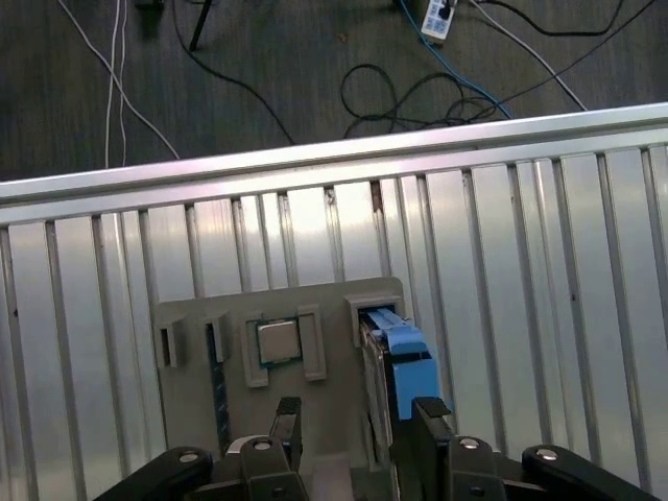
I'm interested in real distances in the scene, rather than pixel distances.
As the crow flies, point <590, 158> to point <353, 126> is 3.0 ft.
The estimated depth of point <483, 43> from the camera is 4.0 ft.
The picture puts point <350, 251> at a depth of 1.2 ft.
